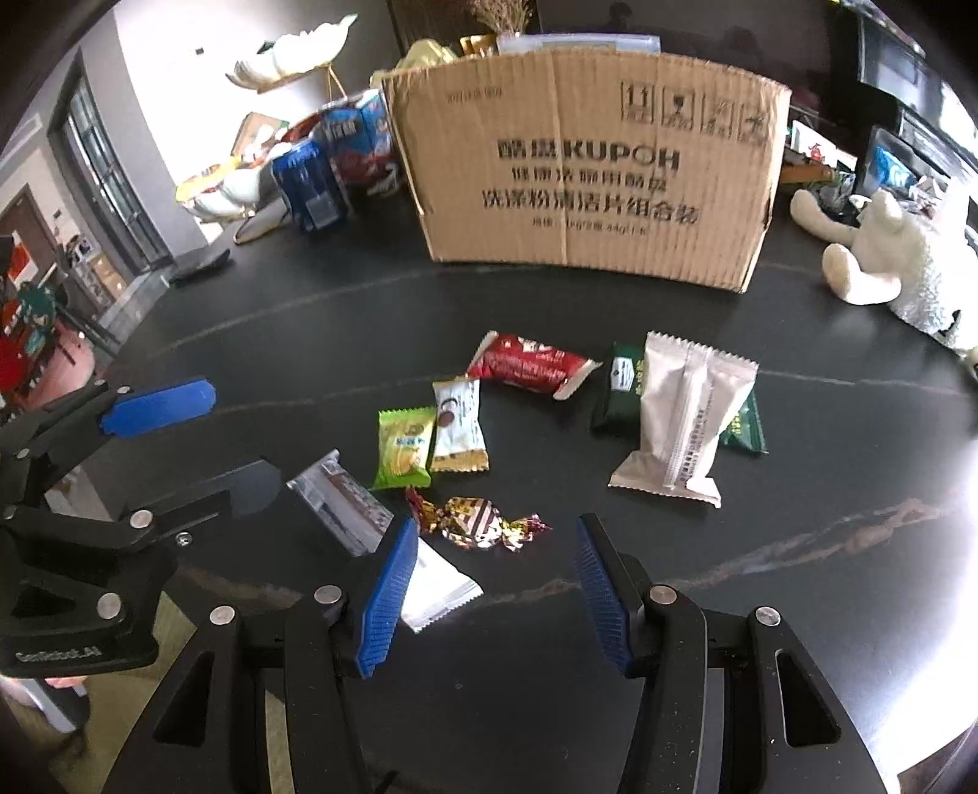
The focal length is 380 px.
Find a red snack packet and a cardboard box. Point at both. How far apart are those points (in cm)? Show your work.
Red snack packet: at (511, 360), depth ~ 18.7 cm
Cardboard box: at (579, 158), depth ~ 16.9 cm
Difference across the image ~ 12.2 cm
Depth difference = 18.7 - 16.9 = 1.8 cm
Straight-line distance = sqrt(difference across the image**2 + depth difference**2) = sqrt(12.2**2 + 1.8**2) = 12.3 cm
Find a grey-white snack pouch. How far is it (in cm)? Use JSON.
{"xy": [694, 389], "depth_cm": 14.0}
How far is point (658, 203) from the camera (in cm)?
17.8
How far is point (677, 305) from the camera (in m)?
0.22
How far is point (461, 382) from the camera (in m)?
0.20
